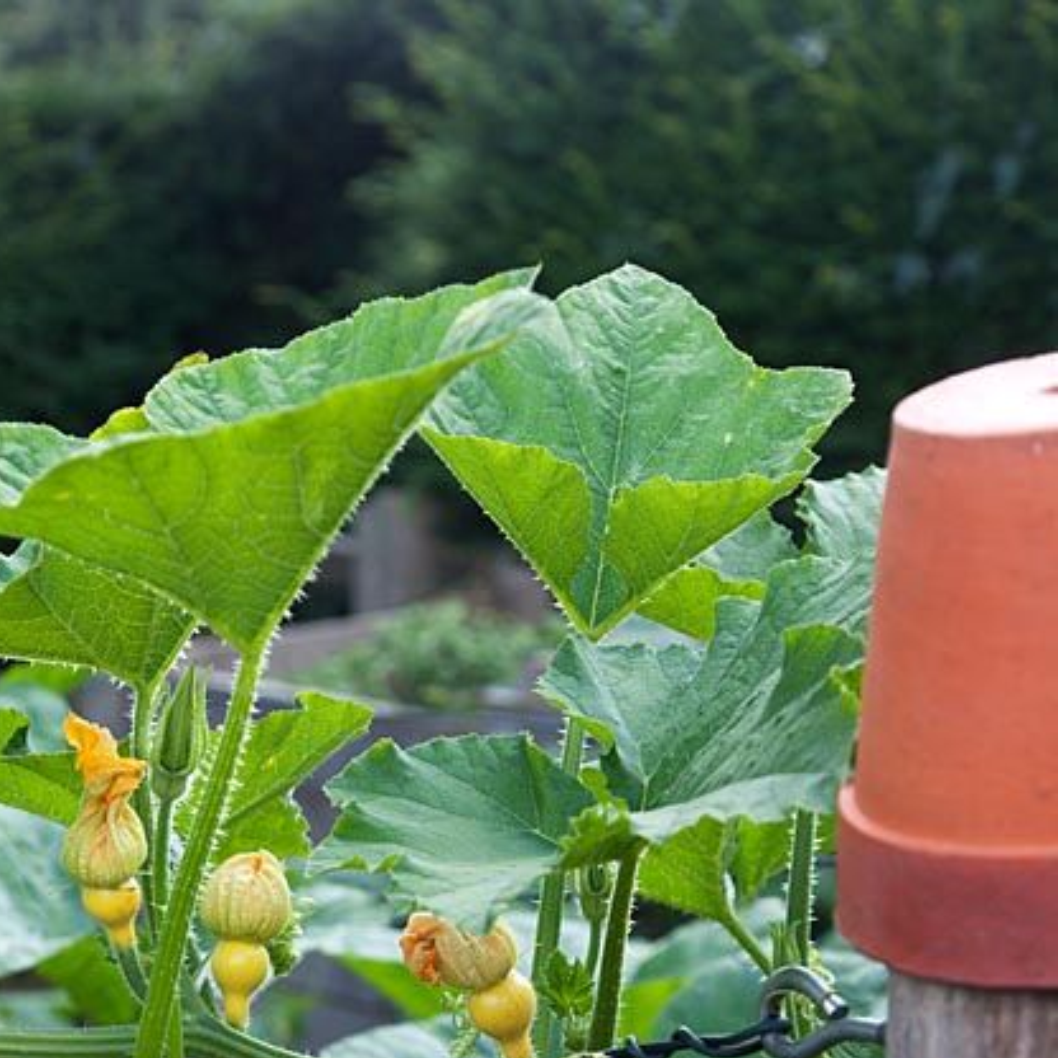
Q: What's the camera depth reading for the yellow squash flower at (105, 830)?
[A] 5.80 metres
[B] 1.79 metres
[C] 3.22 metres
[D] 1.00 metres
A: [B] 1.79 metres
Q: depth of the hairy stem at (189, 886)
[A] 3.27 metres
[B] 1.72 metres
A: [B] 1.72 metres
Q: Give me the range from the camera to the large green leaf at (232, 456).
[A] 3.10 metres
[B] 1.59 metres
A: [B] 1.59 metres
Q: Please estimate how far the large green leaf at (232, 456) lies from the yellow squash flower at (105, 830).
[A] 0.26 metres
[B] 0.18 metres
[C] 0.37 metres
A: [A] 0.26 metres
Q: depth from camera for the point at (1000, 507)
[A] 0.32 metres
[B] 0.70 metres
[C] 1.53 metres
A: [C] 1.53 metres
